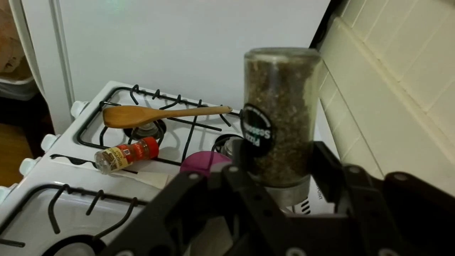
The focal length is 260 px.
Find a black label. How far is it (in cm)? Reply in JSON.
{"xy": [256, 123], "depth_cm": 14.2}
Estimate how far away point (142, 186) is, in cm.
49.5
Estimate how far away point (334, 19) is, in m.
0.69
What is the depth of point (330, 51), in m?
0.69
